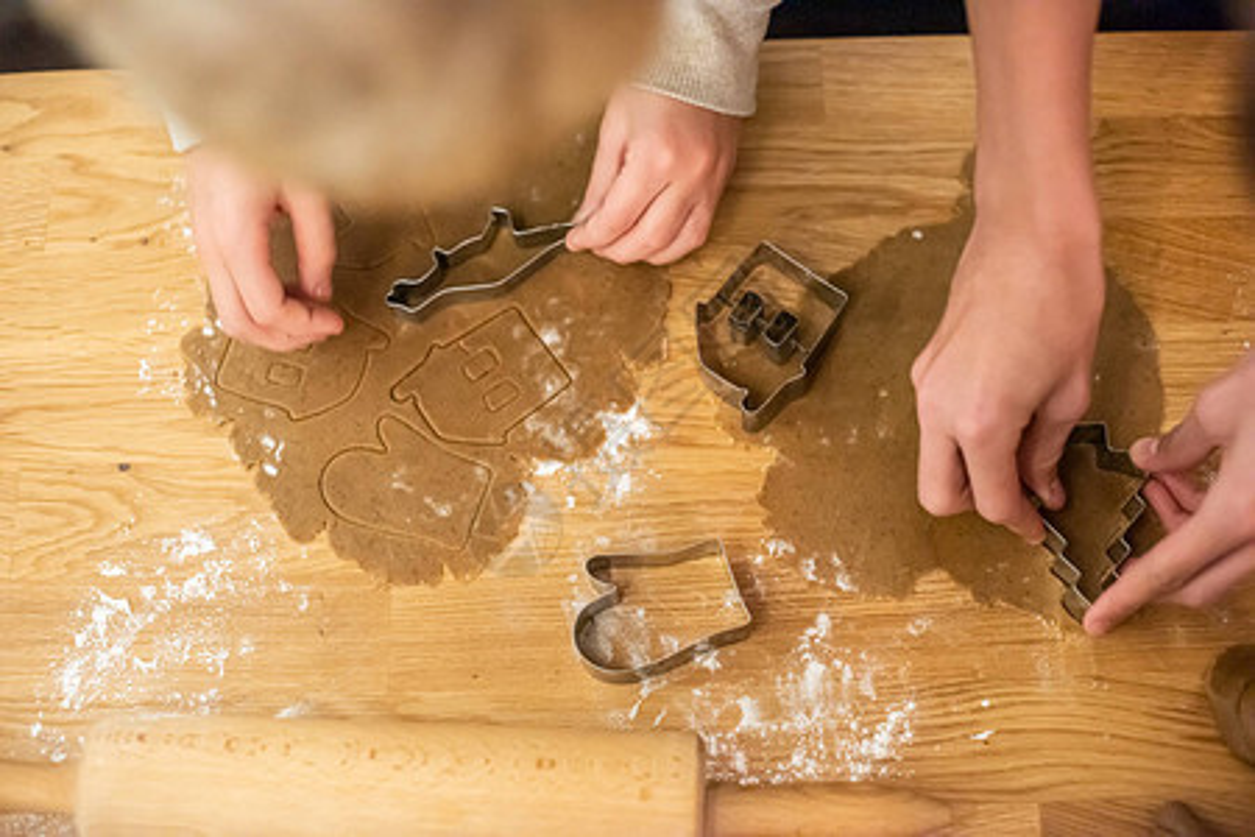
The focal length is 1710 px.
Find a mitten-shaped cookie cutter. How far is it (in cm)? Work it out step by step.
Pixel: (614, 598)
Edge pixels: (573, 634), (740, 590)
Size in pixels = √((740 - 573)² + (634 - 590)²) = 173 px
True size ≈ 6.8 cm
Distance = focal length × true size / size in pixels = 1710 × 6.8 / 173 = 67.2 cm
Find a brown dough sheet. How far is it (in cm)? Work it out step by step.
Pixel: (436, 386)
Edge pixels: (263, 486), (653, 269)
Size in pixels = √((653 - 263)² + (486 - 269)²) = 446 px
True size ≈ 18.3 cm
Distance = focal length × true size / size in pixels = 1710 × 18.3 / 446 = 70.2 cm
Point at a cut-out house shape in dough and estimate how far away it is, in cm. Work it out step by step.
Pixel: (486, 380)
Edge pixels: (400, 400), (553, 355)
Size in pixels = √((553 - 400)² + (400 - 355)²) = 159 px
True size ≈ 6.6 cm
Distance = focal length × true size / size in pixels = 1710 × 6.6 / 159 = 71.0 cm
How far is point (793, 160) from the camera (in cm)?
72.8
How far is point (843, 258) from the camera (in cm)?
71.4
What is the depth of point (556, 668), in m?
0.663
